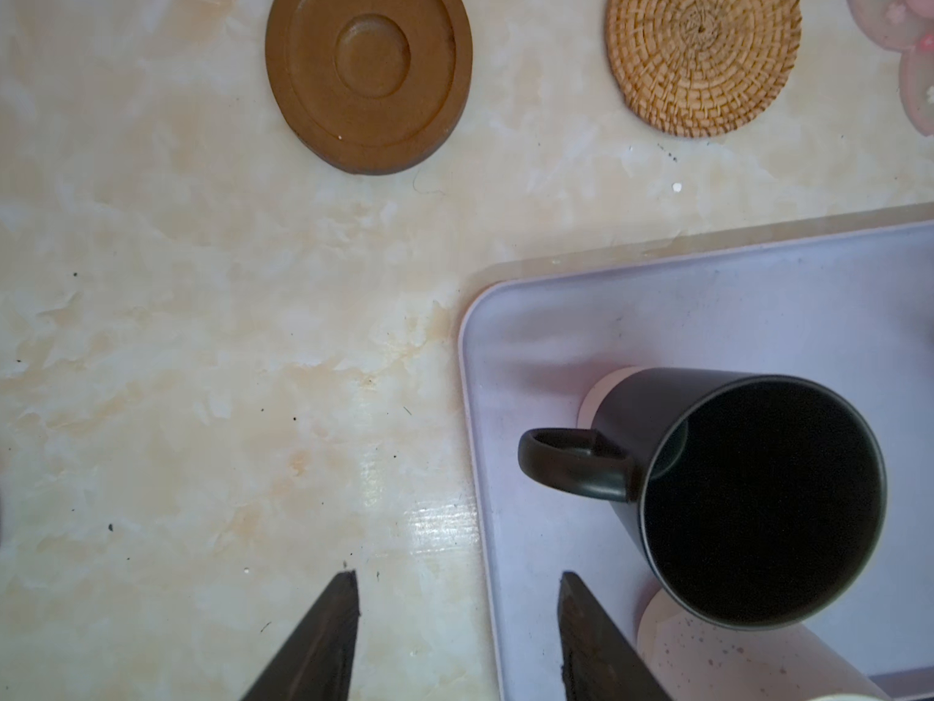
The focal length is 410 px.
the beige cup at pixel (744,681) side relative to gripper (left/right)	right
the tray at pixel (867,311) lateral offset from the jaws	right 247mm
hand-frame displacement to the brown coaster at pixel (369,62)	left 44mm, up 121mm and forward 204mm
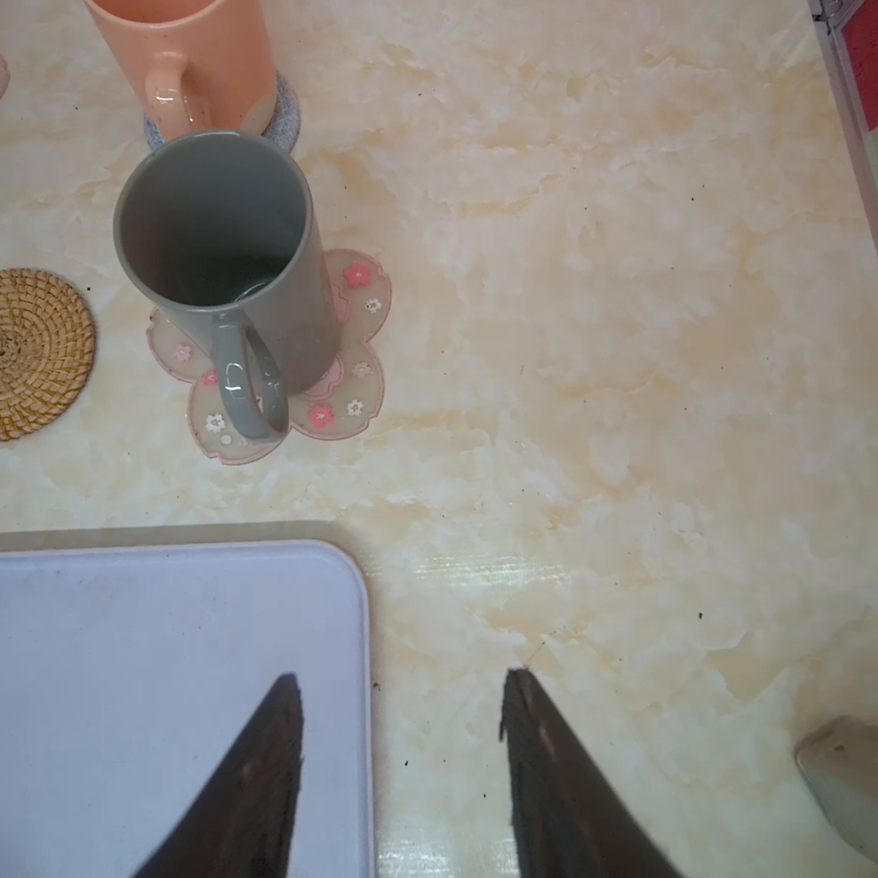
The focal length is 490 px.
the round woven tan rattan coaster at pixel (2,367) side relative to gripper (left/right)	left
the grey mug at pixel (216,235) lateral offset from the jaws	left 93mm
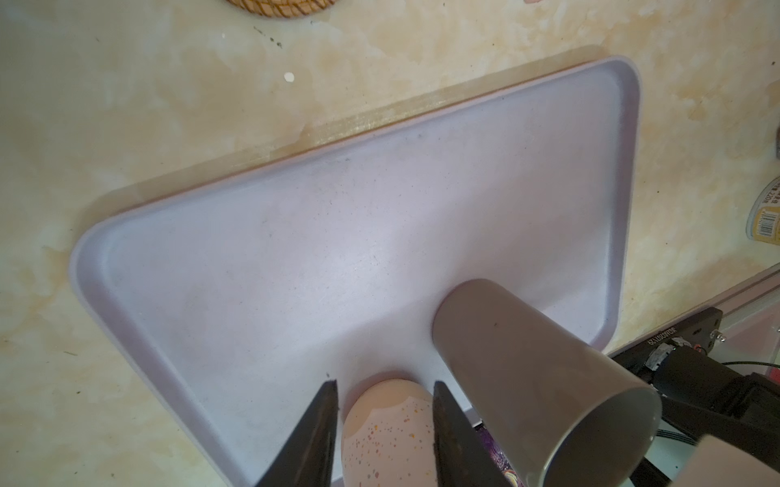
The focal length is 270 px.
the tray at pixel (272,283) side relative to gripper (left/right)	left
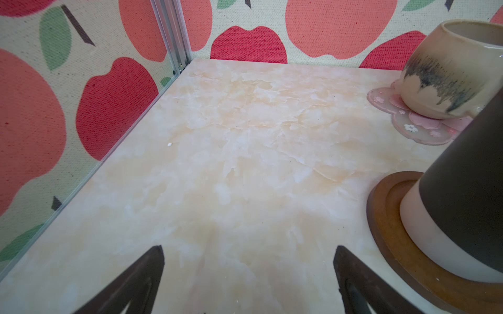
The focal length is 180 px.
the beige mug side relative to gripper (left/right)	right
